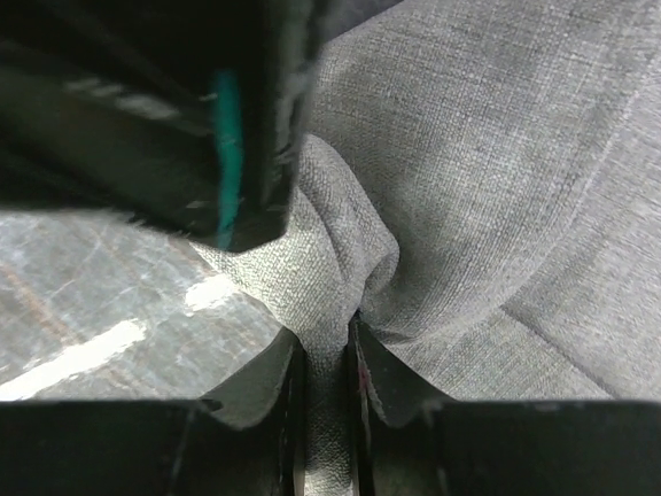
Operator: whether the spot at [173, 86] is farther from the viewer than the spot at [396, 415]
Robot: nope
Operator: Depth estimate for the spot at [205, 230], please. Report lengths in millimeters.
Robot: 72 mm
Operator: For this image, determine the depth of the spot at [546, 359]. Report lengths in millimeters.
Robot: 153 mm
